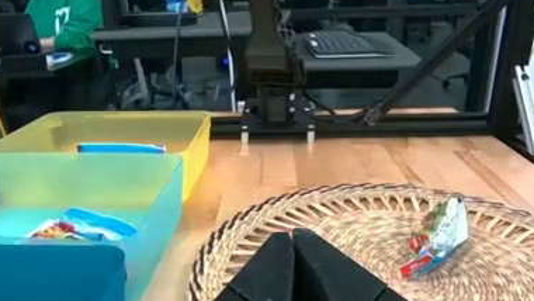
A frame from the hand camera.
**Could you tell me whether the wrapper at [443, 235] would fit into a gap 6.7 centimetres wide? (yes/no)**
Yes.

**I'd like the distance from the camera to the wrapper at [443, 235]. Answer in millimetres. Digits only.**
407

